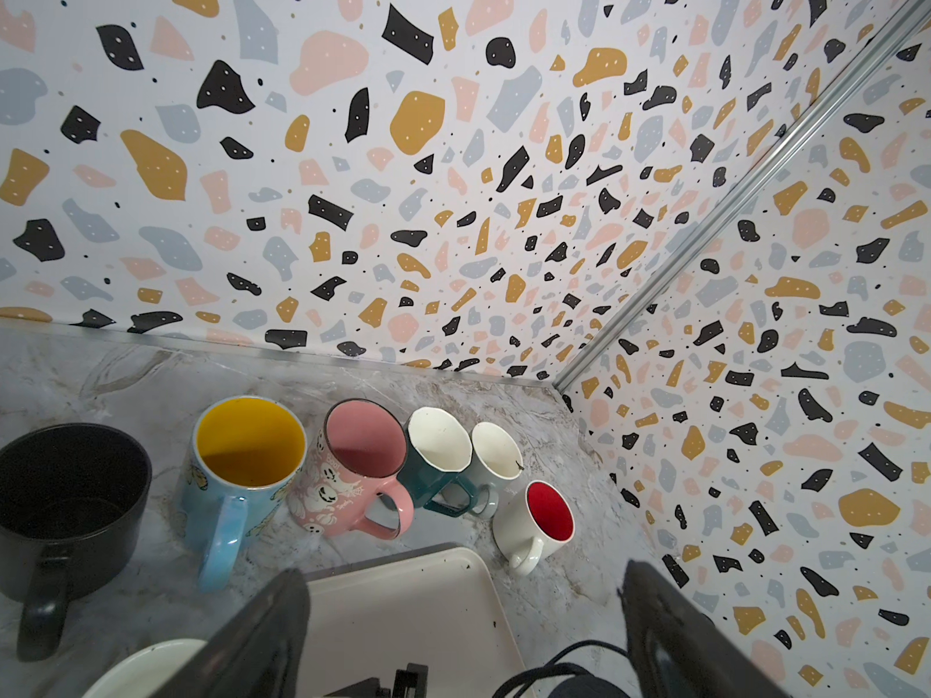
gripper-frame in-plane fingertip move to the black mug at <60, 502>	left 12.5 in, then down 5.5 in
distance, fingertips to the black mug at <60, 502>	15.3 in
